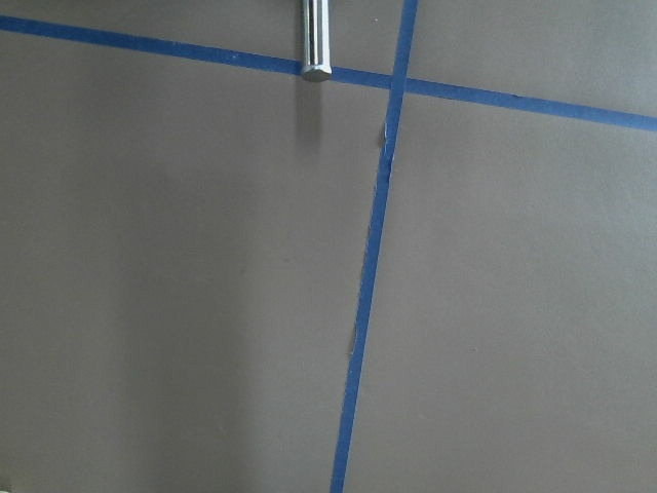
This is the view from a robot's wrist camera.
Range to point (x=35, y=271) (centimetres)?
34.1 centimetres

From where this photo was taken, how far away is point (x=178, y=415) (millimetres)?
355 millimetres

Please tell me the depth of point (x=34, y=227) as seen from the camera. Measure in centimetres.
33.8 centimetres

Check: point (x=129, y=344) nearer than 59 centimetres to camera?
Yes

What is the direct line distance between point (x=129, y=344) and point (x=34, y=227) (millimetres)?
107 millimetres

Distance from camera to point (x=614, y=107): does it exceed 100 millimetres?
Yes

